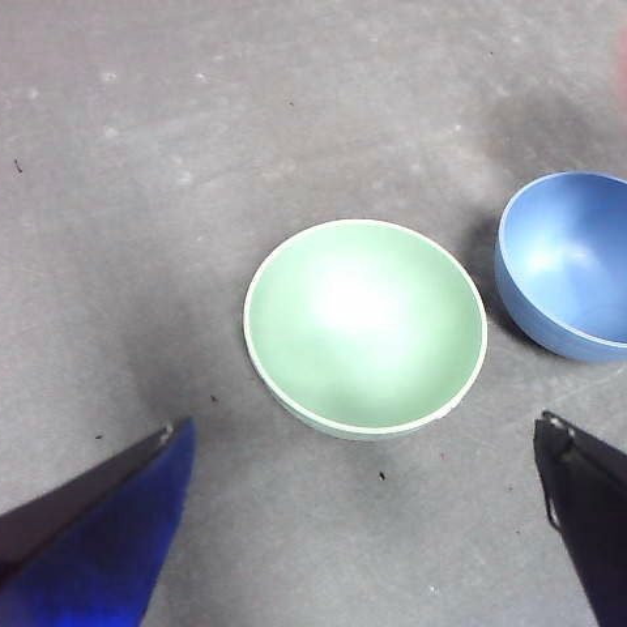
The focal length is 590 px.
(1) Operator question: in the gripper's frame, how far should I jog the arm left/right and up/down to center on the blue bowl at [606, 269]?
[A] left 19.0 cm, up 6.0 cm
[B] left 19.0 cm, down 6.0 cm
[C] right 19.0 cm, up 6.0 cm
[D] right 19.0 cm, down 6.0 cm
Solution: [D]
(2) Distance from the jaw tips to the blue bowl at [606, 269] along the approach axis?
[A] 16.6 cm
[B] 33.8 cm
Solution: [B]
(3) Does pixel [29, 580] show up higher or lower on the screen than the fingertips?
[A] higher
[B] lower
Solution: [B]
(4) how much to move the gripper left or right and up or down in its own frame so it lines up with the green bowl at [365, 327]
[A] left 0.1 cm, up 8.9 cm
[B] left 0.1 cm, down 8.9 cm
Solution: [B]
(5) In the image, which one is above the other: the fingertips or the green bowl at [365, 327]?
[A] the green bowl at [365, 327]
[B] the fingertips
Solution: [A]
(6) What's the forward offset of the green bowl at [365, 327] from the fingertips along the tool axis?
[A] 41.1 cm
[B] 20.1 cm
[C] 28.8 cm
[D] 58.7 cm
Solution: [C]
